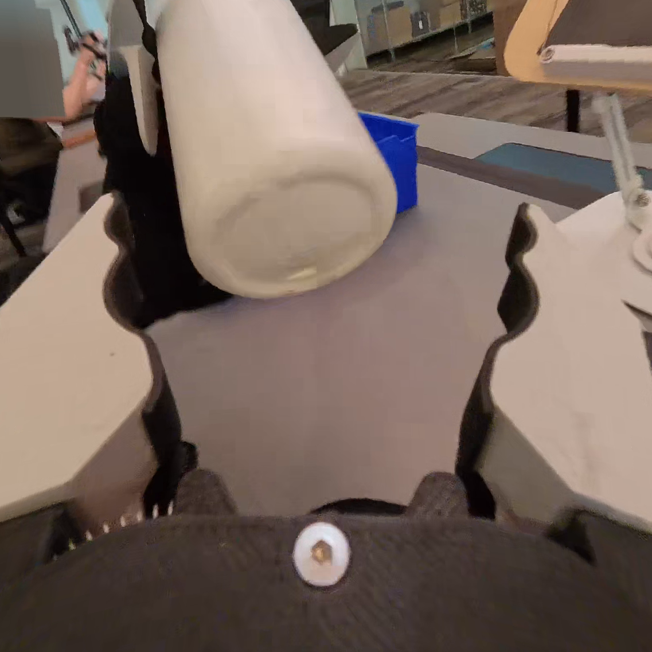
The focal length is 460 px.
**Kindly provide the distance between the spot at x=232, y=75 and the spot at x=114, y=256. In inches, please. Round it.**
around 3 inches

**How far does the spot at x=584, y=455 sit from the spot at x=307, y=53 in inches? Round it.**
around 6 inches

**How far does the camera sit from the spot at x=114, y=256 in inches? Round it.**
around 4 inches

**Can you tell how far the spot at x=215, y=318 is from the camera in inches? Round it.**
around 19 inches

